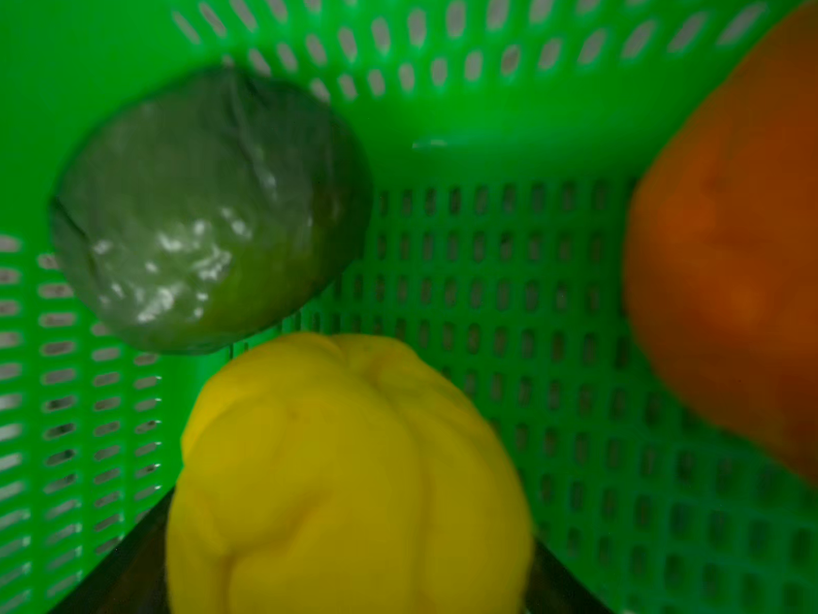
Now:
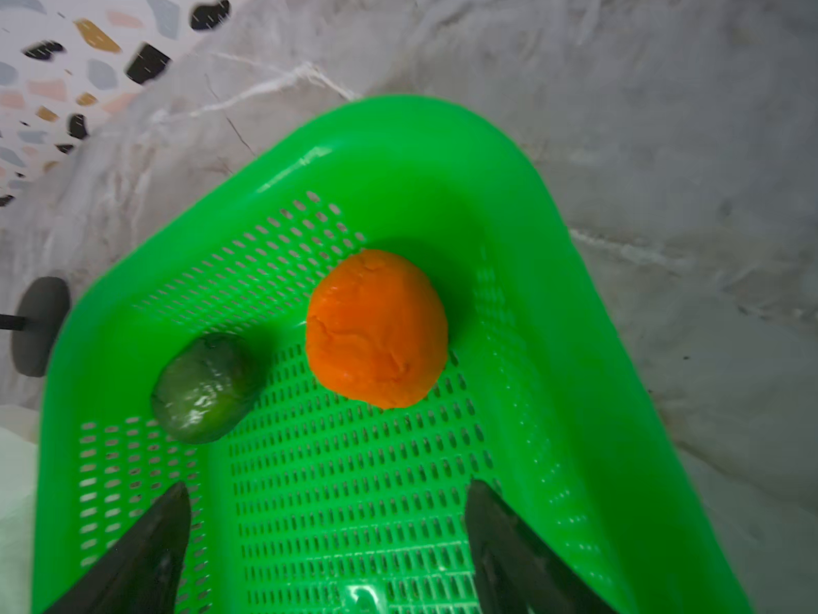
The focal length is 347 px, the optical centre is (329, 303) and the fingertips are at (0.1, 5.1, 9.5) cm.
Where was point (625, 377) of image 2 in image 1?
out of view
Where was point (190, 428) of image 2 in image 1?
[162, 325]
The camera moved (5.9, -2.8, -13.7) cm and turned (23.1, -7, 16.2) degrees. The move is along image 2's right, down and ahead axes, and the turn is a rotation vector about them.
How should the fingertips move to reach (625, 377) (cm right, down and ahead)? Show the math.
Same point in image 1: out of view, so can't triangulate
Depth by eye ≈ 7.7 cm
Right of the camera = (x - centre x) · depth / focal length = (625 - 329) · 7.7 / 347 = 6.6 cm
Down from the camera = (y - centre y) · depth / focal length = (377 - 303) · 7.7 / 347 = 1.6 cm
From the fingertips = (right, down, depth) - fingertips = (6.6, 1.6, 7.7) - (0.1, 5.1, 9.5) = (6.5, -3.5, -1.8) cm
Is that point where the fingertips would close? no
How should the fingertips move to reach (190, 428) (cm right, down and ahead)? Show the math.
Same point in image 1: (162, 325)
Lens distortion: small, but non-square pixels can throw off triangulation
Depth by eye ≈ 20.3 cm
Right of the camera ≈ -8.1 cm
Down from the camera ≈ 6.9 cm
From the fingertips = (right, down, depth) - fingertips = (-8.1, 6.9, 20.3) - (0.1, 5.1, 9.5) = (-8.2, 1.8, 10.8) cm
Is that point where the fingertips would close? no
